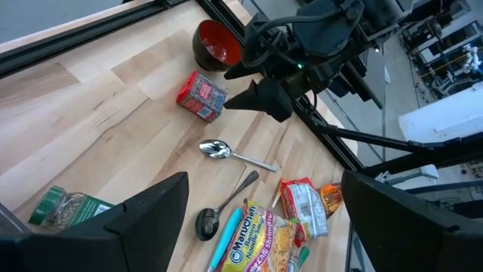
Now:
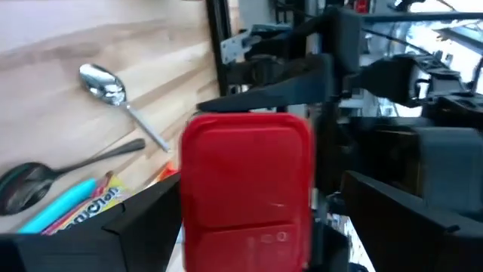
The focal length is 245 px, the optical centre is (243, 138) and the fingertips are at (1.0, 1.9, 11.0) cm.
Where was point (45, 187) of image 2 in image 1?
[216, 220]
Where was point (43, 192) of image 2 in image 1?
[216, 224]
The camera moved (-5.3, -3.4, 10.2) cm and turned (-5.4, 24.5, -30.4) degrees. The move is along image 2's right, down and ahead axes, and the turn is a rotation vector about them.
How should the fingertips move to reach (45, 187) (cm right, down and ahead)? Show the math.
In image 1: (216, 220)
Lens distortion: small
With the camera's turn undone = (216, 220) rotated by (5.4, -24.5, 30.4) degrees = (63, 150)
Shift in y = 150 − 187 = -37 px
Pixels from centre = 150 − 138 = 12 px
Depth = (focal length × move down − pixels from centre × move ahead) ÷ shift = (245 × (-3.4) − 12 × 10.2) ÷ (-37) = (-833 − 122.4) ÷ (-37) = -955.4 ÷ (-37) = 25.8 cm
Right of the camera ≈ -21.1 cm
Down from the camera ≈ 5.2 cm
Offset = (right, down, depth) − fingertips = (-21.1, 5.2, 25.8) − (1.0, 1.9, 11.0) = (-22.1, 3.3, 14.8) cm
Would the fingertips close on that exact spot? no
